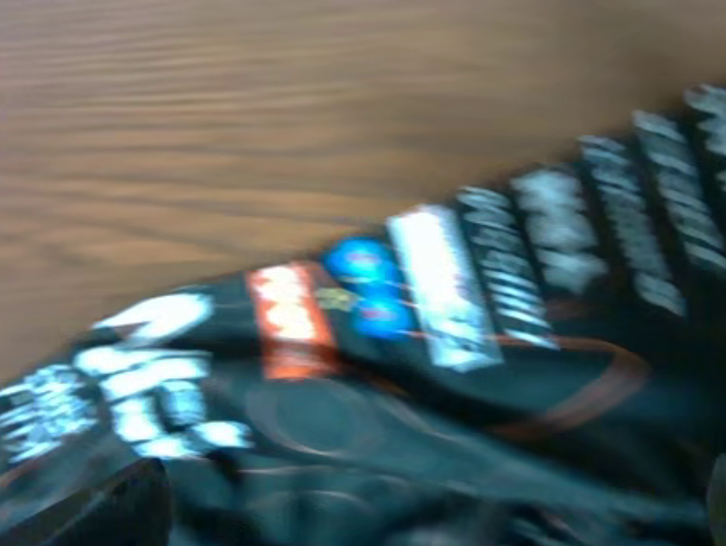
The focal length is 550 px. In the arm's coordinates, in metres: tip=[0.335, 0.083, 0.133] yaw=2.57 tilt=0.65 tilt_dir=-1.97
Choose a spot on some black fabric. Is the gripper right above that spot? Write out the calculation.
Black fabric: at (441, 404)
Where the gripper would land: (477, 454)
Offset right in the image ≈ -0.016 m
Offset up in the image ≈ 0.021 m
Image right, in the arm's axes = (cos(yaw), sin(yaw)) = (cos(2.57), sin(2.57)) = (-0.841, 0.541)
Image up, in the arm's axes = (-sin(yaw), cos(yaw)) = (-0.541, -0.841)
Move = offset right × image right + offset up × image up = -0.016 × (-0.841, 0.541) + 0.021 × (-0.541, -0.841) = (0.002, -0.026) m
New position = tip + move = (0.335, 0.083) + (0.002, -0.026) = (0.337, 0.057) m
Distance to move = √(0.002² + (-0.026)²) = 0.026 m
Lined up (within 0.02 m)? 0.026 ≥ 0.02, so no
